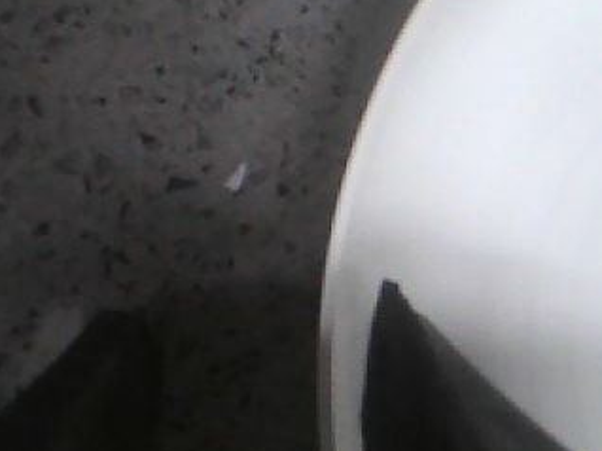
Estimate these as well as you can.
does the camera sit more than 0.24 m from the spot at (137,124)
nope
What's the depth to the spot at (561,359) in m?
0.152 m
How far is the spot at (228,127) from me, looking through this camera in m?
0.139 m
